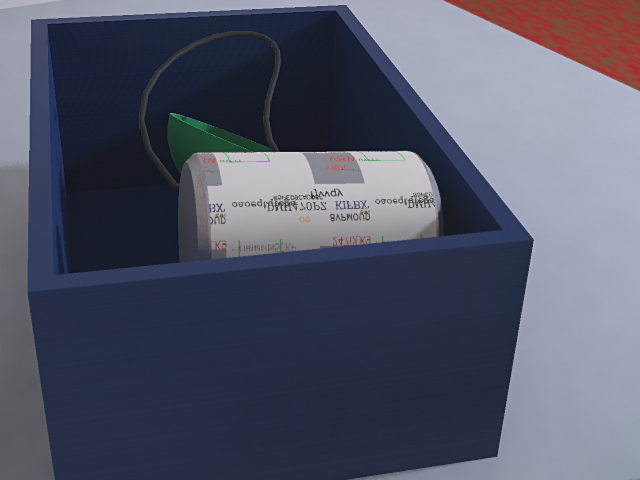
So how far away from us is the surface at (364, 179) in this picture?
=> Its depth is about 43.9 cm.
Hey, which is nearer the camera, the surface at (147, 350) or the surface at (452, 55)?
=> That's the surface at (147, 350).
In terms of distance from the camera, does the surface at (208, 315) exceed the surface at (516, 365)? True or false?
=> false
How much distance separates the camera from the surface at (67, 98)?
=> Depth: 63.4 cm.
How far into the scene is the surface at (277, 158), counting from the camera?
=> I'd estimate 44.2 cm.
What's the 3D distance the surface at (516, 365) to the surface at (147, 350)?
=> Just about 22.2 cm.
